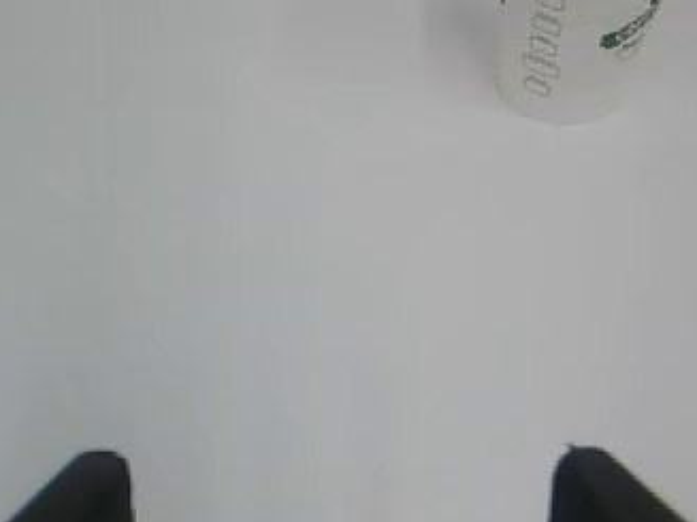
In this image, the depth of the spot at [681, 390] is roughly 0.393 metres.
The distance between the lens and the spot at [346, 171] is 0.457 metres.
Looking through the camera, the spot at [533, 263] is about 0.428 metres away.
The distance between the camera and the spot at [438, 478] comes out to 0.373 metres.
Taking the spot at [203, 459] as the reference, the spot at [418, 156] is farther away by 0.085 metres.
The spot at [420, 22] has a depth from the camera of 0.513 metres.
